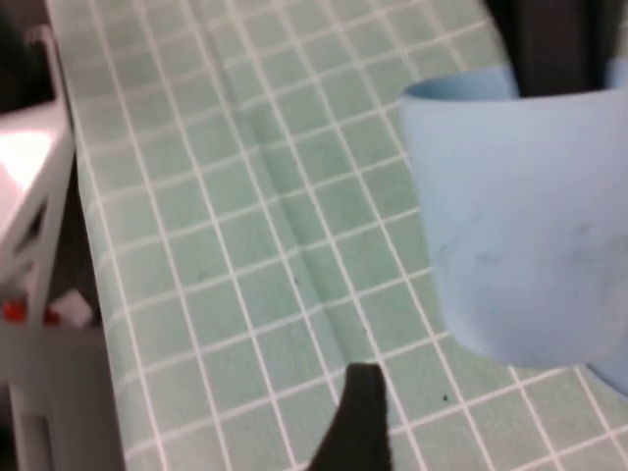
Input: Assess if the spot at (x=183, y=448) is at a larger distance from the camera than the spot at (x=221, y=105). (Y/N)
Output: N
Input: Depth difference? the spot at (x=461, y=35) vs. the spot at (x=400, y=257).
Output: 85 millimeters
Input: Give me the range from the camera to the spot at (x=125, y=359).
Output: 418 millimeters
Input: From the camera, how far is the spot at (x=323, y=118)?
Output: 497 millimeters
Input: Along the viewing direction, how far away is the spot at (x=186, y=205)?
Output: 465 millimeters
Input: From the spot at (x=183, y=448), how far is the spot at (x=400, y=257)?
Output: 202 millimeters
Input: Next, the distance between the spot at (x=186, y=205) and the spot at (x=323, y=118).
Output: 135 millimeters
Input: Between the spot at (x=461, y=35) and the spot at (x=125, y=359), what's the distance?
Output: 389 millimeters
